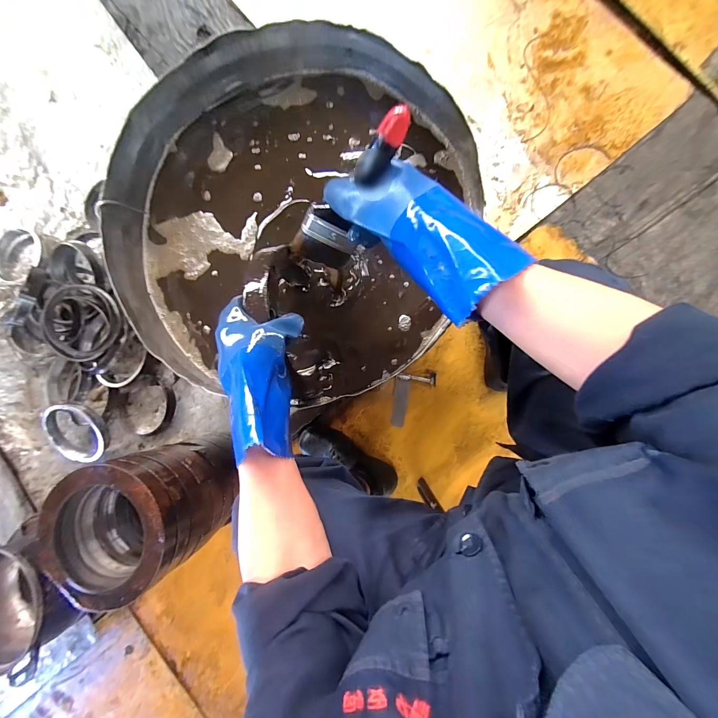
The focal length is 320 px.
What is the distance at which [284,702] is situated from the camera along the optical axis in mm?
214

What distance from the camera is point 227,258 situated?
0.553 meters

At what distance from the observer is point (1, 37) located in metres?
1.007

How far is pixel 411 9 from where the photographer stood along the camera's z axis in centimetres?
87.5

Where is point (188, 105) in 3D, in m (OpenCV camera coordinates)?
(-0.284, -0.419, 0.539)

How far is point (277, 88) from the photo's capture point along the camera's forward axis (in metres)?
0.557

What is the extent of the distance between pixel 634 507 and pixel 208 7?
4.754 ft

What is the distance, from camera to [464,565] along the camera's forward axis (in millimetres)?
255

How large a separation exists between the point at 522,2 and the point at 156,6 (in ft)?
3.327

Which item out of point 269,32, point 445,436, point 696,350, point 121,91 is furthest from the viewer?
point 121,91

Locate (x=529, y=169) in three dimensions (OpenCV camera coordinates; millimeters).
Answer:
(430, -478, 831)

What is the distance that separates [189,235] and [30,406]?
2.791ft

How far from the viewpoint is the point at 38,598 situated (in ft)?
2.005

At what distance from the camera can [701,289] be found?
75.5 centimetres

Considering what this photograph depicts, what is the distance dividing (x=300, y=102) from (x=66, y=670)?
1.539 meters

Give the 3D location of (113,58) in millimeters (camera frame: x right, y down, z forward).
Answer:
(-708, -861, 933)

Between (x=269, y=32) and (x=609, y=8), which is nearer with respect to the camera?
(x=269, y=32)

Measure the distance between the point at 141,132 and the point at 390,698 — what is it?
75.2 centimetres

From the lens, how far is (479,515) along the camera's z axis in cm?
29.1

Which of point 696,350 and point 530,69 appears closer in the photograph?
point 696,350

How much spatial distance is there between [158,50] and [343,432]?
120.4 centimetres

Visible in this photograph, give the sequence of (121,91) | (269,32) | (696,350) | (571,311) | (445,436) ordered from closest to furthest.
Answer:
(696,350) < (571,311) < (269,32) < (445,436) < (121,91)

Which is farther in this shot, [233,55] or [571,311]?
[233,55]
